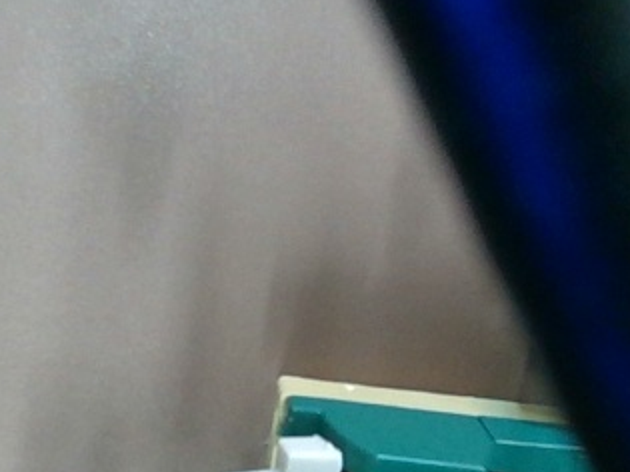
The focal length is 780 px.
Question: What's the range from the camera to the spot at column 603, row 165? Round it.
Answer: Maybe 22 cm.

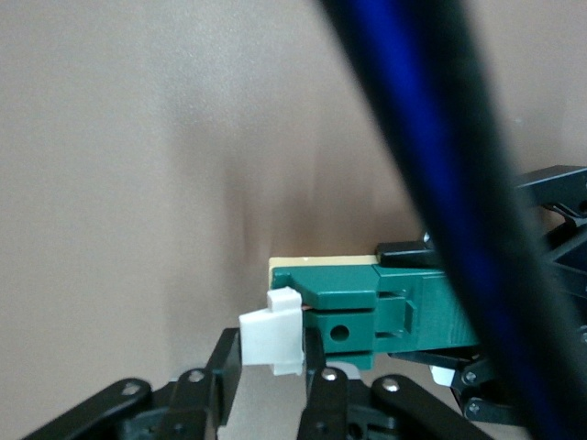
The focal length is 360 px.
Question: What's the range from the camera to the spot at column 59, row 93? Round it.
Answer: Maybe 17 cm.

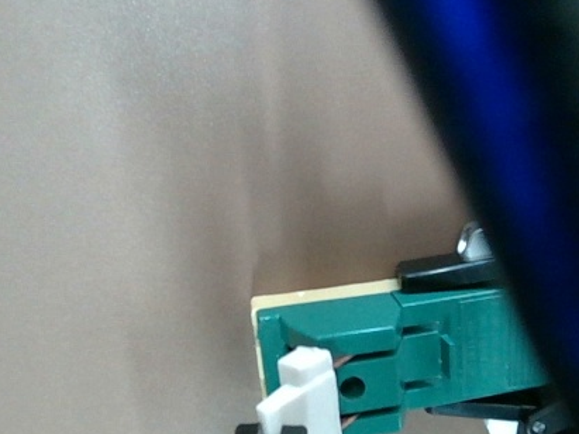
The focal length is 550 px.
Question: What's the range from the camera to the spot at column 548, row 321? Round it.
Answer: Maybe 19 cm.

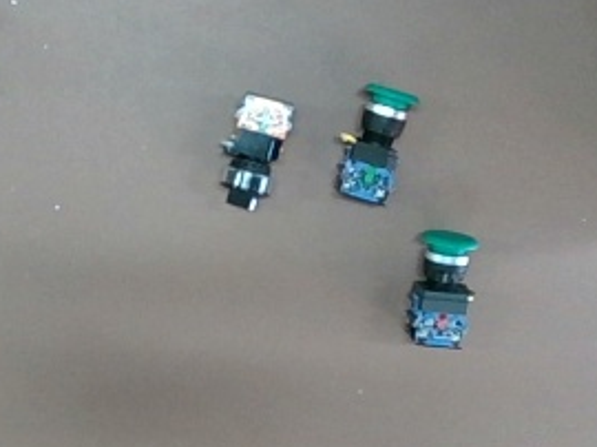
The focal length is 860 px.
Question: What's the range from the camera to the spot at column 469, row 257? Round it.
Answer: Maybe 64 cm.

